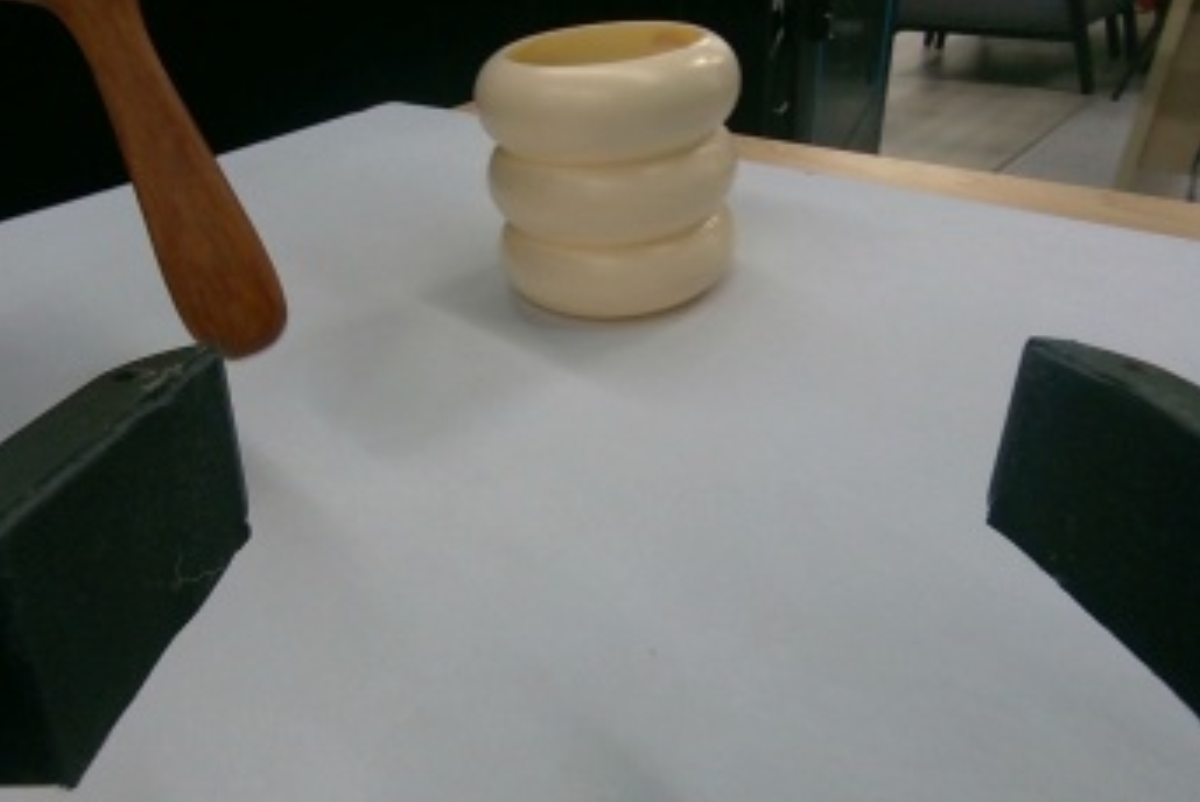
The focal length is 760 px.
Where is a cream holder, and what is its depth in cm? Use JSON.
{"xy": [606, 96], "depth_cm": 26.2}
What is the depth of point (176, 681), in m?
0.19
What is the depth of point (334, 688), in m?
0.18
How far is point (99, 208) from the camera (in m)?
0.51
